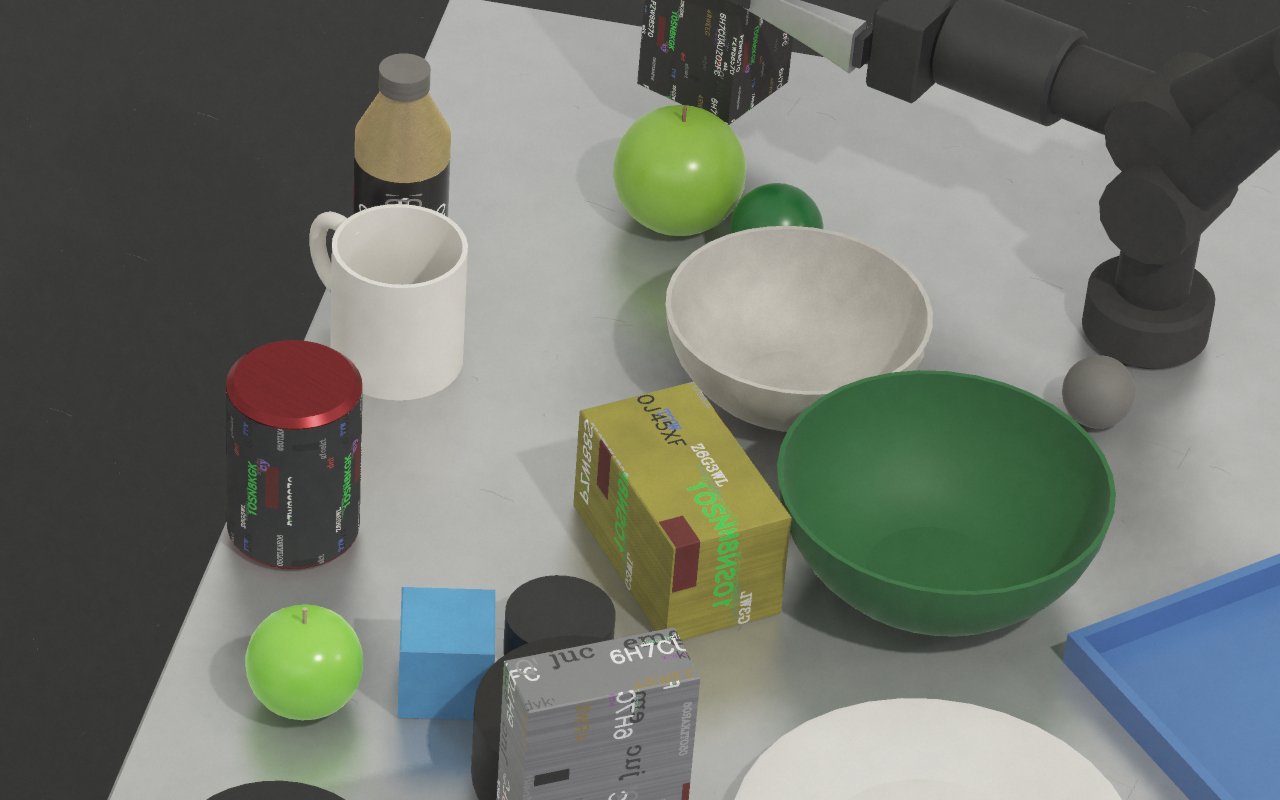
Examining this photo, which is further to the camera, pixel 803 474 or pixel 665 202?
pixel 665 202

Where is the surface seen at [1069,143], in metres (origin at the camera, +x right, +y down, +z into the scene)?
(0.274, -0.164, 2.629)

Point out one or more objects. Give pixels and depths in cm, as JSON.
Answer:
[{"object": "bowl", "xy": [944, 499], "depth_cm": 234.1}, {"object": "cube", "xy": [444, 650], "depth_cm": 216.5}]

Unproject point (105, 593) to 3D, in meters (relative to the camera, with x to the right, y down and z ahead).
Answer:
(-0.428, 0.155, 3.299)

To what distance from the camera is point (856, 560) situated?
2305mm

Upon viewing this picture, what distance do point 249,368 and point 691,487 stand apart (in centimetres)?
24.9

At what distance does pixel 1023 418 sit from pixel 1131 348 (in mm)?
148

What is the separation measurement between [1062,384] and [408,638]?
48.1cm

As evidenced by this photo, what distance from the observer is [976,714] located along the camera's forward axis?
219.8 cm

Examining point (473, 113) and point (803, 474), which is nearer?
point (803, 474)

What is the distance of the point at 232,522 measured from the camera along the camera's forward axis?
2.28 m

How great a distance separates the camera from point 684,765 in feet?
6.64

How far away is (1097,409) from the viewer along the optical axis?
2388 millimetres

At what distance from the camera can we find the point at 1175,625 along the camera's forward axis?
2.28 meters

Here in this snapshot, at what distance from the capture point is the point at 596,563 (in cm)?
229.8

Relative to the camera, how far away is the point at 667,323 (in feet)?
7.83

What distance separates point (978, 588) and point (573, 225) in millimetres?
392

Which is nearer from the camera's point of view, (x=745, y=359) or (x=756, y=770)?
(x=756, y=770)
